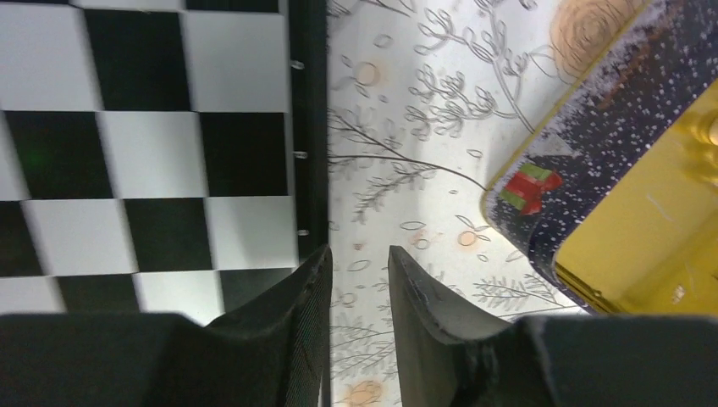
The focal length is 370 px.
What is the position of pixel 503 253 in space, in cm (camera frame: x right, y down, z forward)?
(7.0, 2.3, 18.2)

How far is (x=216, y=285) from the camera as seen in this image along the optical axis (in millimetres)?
152

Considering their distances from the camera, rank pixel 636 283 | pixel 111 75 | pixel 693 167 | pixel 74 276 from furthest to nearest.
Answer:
pixel 636 283 > pixel 693 167 > pixel 74 276 > pixel 111 75

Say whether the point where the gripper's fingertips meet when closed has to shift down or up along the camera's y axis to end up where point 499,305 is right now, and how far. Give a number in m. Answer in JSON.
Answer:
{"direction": "down", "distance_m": 0.034}

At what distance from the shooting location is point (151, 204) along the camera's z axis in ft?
0.449

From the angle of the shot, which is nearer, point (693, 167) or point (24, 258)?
point (24, 258)

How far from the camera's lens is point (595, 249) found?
7.41 inches

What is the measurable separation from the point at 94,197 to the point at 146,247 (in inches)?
1.00

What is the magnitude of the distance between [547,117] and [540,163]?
0.088 feet

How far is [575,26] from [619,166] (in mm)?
71

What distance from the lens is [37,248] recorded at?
138 mm

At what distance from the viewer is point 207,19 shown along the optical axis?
11.8 cm

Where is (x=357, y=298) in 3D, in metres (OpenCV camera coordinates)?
(-0.002, 0.045, 0.182)

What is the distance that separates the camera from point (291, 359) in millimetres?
63

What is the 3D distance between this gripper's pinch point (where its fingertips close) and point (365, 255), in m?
0.025

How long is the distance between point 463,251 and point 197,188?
12.3 centimetres

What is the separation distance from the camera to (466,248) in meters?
0.179

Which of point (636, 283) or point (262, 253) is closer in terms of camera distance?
point (262, 253)

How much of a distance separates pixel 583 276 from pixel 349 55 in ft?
0.539

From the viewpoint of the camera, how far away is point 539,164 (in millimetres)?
146

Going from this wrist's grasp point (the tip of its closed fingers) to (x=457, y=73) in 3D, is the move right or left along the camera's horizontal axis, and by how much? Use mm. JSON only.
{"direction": "right", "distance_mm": 40}

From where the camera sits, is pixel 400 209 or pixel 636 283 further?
pixel 636 283

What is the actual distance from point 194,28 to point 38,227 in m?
0.095

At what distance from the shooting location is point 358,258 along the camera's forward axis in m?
0.174

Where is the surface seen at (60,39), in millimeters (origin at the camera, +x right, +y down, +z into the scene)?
(-96, -54, 116)

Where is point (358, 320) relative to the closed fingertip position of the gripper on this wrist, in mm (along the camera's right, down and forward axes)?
(-1, 39, 38)

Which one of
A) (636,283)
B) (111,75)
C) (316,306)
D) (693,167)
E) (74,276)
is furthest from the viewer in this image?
(636,283)
